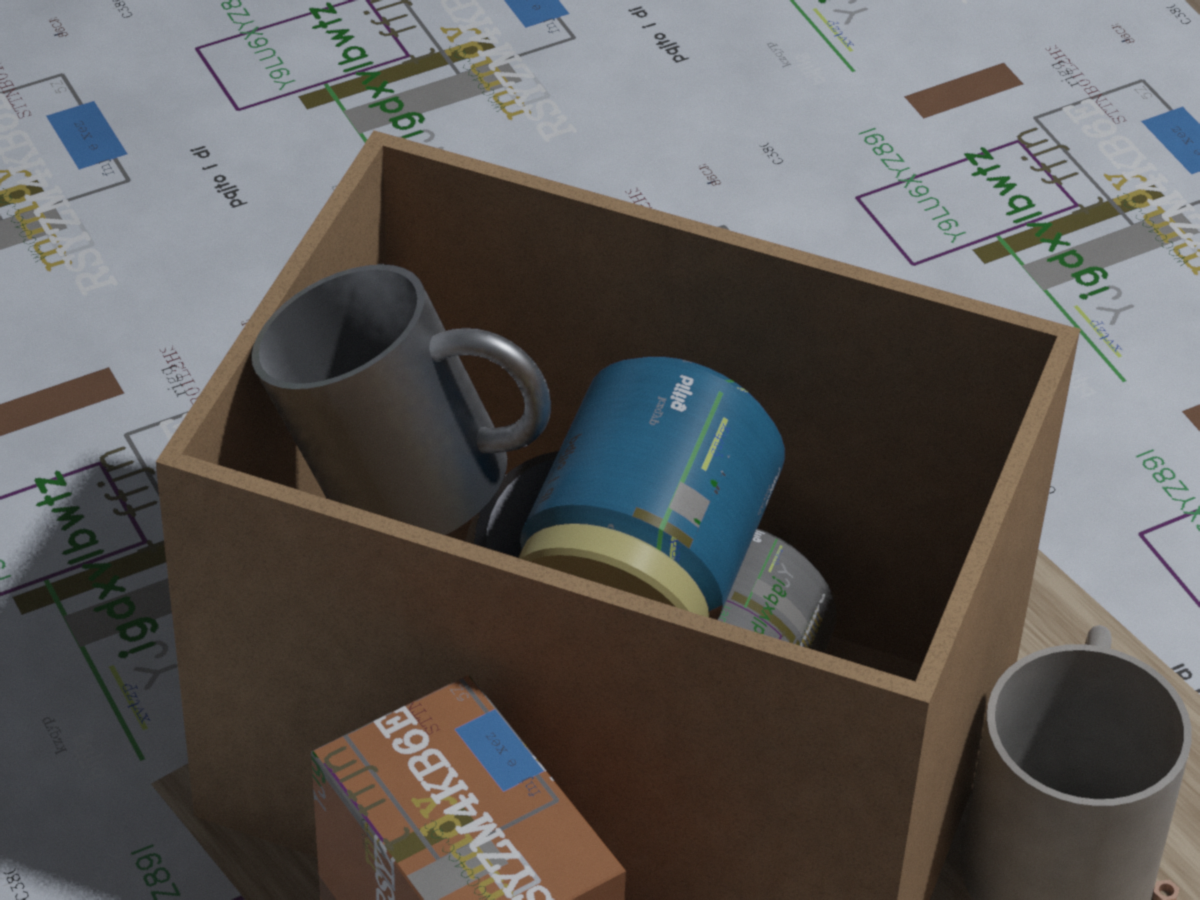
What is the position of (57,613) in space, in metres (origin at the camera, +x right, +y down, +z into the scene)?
(-0.240, 0.072, 1.438)

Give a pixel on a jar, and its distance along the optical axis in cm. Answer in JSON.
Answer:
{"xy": [658, 484], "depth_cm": 122.3}

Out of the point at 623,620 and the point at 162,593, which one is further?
the point at 162,593

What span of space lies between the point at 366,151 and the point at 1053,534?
1.245ft

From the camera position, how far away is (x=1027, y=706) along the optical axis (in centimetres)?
133.1

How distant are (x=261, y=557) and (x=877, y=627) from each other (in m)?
0.322

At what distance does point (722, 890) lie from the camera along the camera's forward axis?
4.134 feet

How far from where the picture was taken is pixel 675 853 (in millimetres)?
1254

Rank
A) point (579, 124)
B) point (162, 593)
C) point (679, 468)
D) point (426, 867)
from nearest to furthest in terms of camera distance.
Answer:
point (426, 867) < point (679, 468) < point (162, 593) < point (579, 124)

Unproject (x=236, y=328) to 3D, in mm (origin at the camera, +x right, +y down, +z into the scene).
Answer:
(-175, -58, 1562)

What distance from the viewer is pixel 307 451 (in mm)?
1241

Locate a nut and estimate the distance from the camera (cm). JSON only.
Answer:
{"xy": [1165, 887], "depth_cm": 135.0}

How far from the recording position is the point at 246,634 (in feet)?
4.129

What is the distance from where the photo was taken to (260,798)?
1336mm

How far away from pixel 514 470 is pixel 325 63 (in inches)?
17.75

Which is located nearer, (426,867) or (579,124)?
(426,867)

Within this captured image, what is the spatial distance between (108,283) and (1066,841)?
571mm

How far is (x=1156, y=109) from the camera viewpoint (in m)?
1.689

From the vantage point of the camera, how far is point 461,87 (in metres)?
1.686
